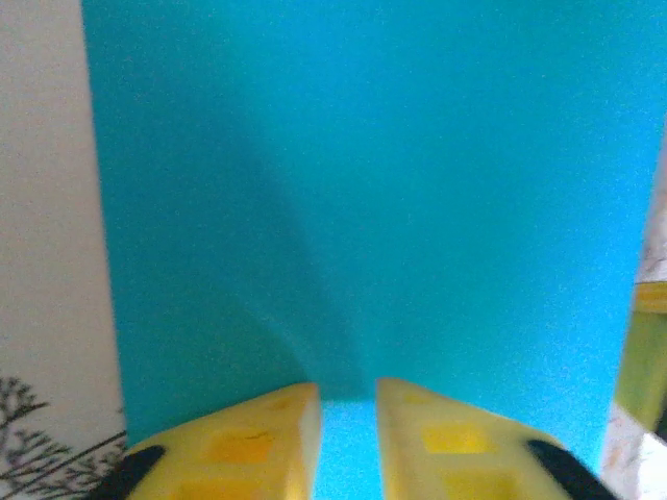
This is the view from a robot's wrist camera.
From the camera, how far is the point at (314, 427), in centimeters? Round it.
9 centimeters

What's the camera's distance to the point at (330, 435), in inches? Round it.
4 inches

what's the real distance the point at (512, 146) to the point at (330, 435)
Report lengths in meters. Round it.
0.08 meters

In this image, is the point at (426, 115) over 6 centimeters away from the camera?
yes

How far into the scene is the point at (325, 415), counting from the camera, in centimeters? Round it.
9 centimeters

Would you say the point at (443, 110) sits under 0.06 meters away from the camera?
no

